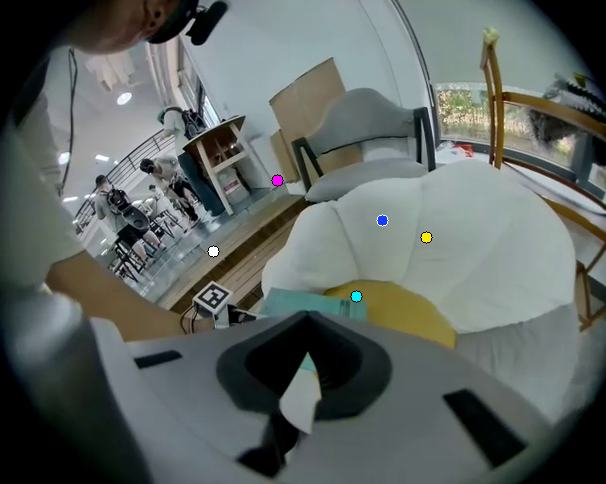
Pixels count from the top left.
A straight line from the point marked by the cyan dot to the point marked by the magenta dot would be 1314mm long.
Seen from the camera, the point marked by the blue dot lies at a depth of 359mm.
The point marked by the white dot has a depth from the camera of 1049mm.
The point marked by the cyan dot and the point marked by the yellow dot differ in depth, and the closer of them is the point marked by the yellow dot.
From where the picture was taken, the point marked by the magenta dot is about 1364mm away.
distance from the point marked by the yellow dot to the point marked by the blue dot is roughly 125mm
